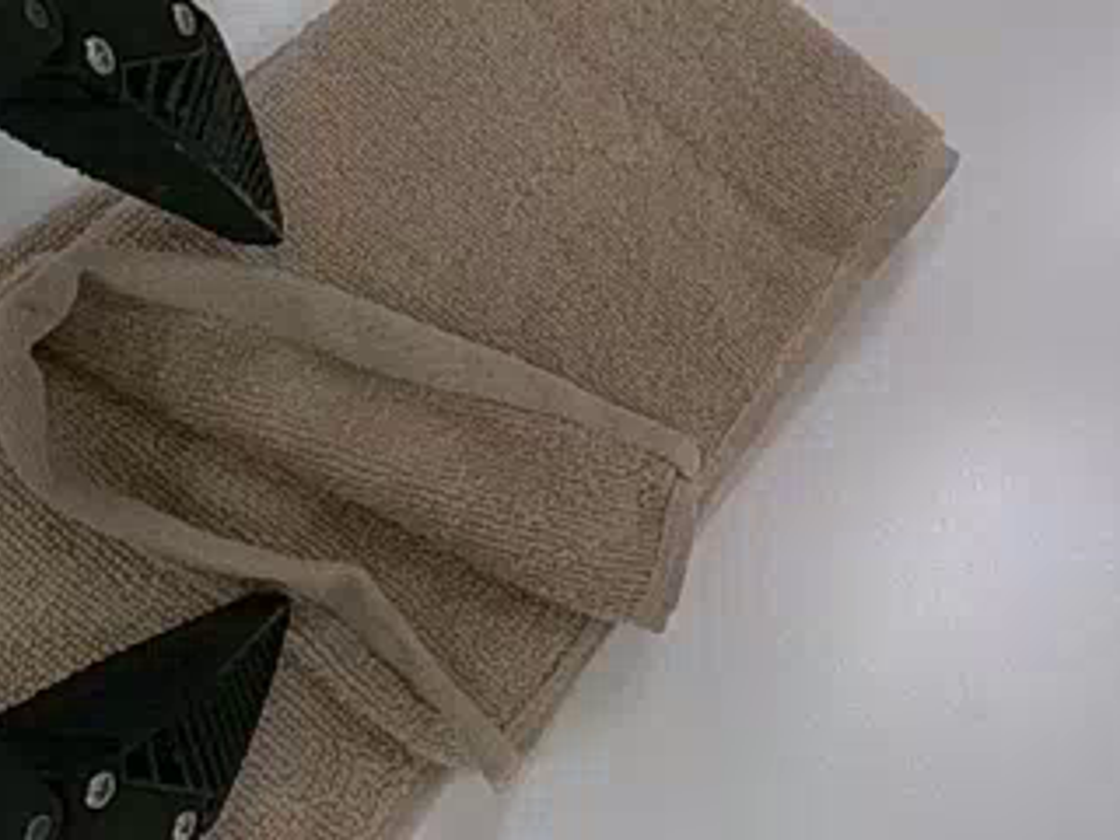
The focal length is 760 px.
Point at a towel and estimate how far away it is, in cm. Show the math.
Pixel: (411, 418)
Opposite edges: (150, 208), (691, 551)
Size in the image = √((691 - 150)² + (551 - 208)²) = 641 px
True size ≈ 16.8 cm
Depth = focal length × true size / size in the image = 760 × 16.8 / 641 = 19.9 cm
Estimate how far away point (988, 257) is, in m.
0.288
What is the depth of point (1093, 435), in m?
0.283
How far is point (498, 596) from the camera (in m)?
0.201
